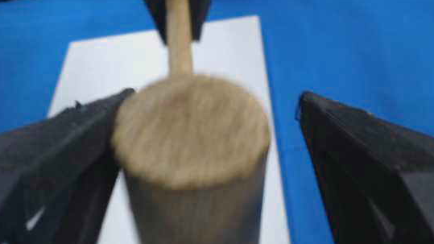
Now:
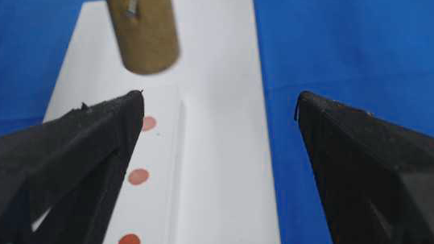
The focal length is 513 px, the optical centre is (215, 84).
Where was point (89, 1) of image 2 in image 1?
[77, 40]
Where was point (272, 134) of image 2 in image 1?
[291, 210]
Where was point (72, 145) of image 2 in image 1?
on the gripper
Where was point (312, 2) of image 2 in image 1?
[329, 35]
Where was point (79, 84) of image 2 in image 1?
hidden
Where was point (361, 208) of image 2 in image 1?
on the gripper
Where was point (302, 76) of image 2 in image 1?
hidden
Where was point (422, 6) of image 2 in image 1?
out of view
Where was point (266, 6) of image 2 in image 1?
[276, 41]
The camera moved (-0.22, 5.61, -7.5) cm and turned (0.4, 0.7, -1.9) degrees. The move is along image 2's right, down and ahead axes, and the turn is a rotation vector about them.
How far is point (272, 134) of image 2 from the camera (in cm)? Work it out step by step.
Match in image 1: (291, 210)
Lens distortion: small
Without the rotation = (291, 210) rotated by (-0.4, -0.7, 1.9) degrees = (280, 216)
Shift in y = 216 - 134 = 82 px
Pixels from centre = 216 - 84 = 132 px
Depth = (focal length * move down - pixels from centre * move ahead) / shift = (513 * 5.61 - 132 * (-7.5)) / 82 = (2877.93 - (-990)) / 82 = 3867.93 / 82 = 47.2 cm
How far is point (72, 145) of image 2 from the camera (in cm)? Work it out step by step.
Match in image 1: it moves with the camera, so can't triangulate
Depth ≈ 11.0 cm
